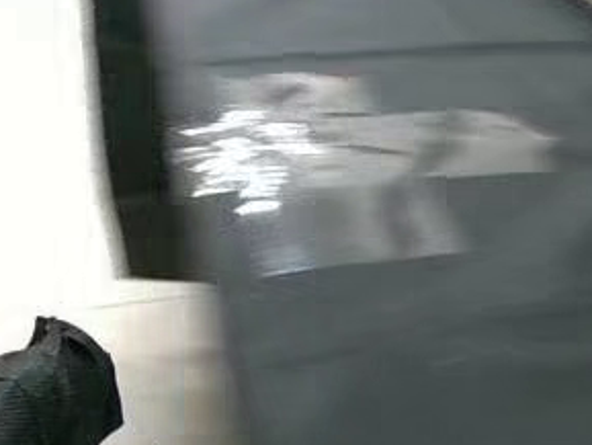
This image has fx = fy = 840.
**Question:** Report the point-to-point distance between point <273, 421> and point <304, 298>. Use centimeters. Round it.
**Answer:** 5 centimeters.

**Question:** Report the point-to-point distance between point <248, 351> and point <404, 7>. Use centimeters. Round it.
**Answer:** 30 centimeters.

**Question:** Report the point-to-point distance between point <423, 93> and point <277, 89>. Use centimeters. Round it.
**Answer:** 6 centimeters.

